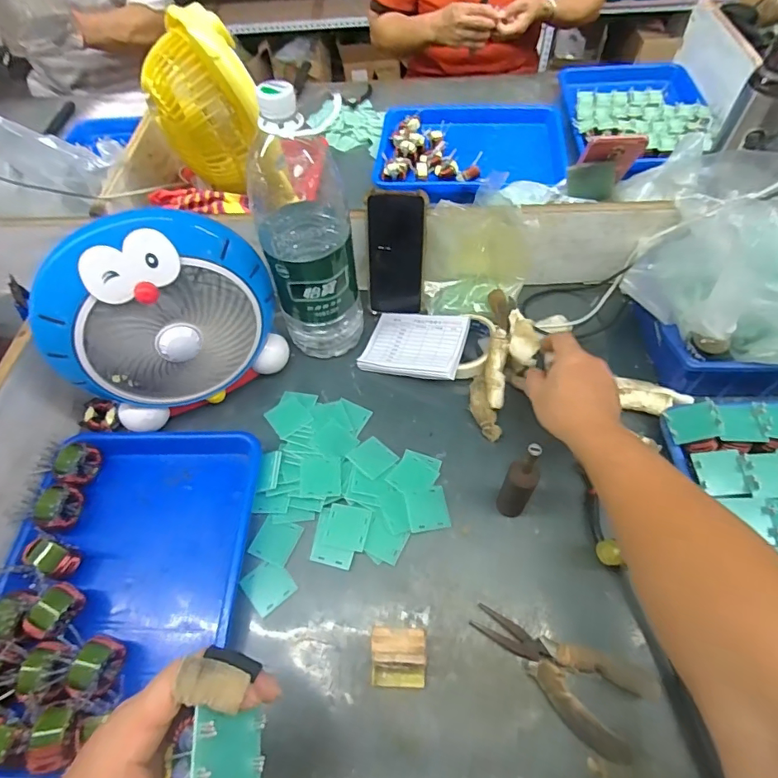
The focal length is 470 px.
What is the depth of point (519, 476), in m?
0.452
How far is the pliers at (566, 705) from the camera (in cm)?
42.2
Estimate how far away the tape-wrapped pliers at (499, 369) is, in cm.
58.5
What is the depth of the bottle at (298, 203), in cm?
53.6
